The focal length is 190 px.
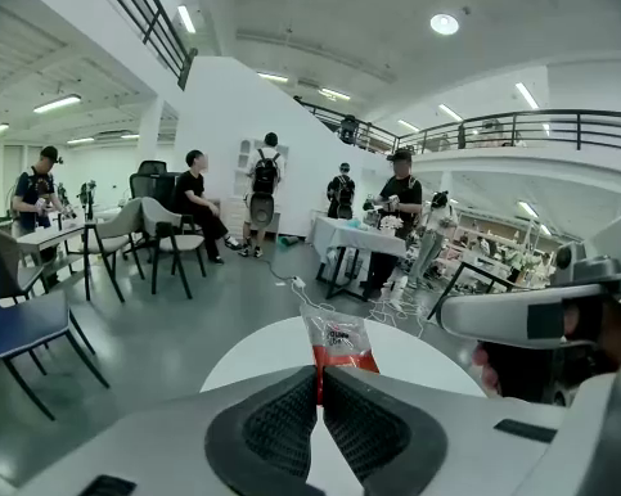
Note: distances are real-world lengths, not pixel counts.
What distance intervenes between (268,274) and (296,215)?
7.766 feet

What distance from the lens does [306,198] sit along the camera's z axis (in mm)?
4427

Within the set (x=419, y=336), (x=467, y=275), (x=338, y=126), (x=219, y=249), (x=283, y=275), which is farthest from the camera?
(x=338, y=126)

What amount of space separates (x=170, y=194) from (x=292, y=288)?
1949 mm

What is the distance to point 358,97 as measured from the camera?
7.321 metres

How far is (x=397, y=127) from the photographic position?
8.106m

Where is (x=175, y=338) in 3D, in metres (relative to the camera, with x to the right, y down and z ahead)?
(-0.904, 0.580, 1.054)

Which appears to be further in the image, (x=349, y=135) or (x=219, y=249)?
(x=349, y=135)

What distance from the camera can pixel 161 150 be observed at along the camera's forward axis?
492.5cm

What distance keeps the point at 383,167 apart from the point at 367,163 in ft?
2.247

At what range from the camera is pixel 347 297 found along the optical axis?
7.011 ft

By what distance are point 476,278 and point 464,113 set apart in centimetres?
652.6

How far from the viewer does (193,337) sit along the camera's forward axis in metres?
1.110

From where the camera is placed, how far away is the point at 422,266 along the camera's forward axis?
10.003ft

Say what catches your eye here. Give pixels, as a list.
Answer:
- wrapper (338, 341)

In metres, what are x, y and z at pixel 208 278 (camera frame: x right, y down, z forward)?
(-1.112, 0.313, 1.969)

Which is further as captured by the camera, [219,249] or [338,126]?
[338,126]

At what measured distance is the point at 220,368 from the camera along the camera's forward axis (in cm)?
26.3
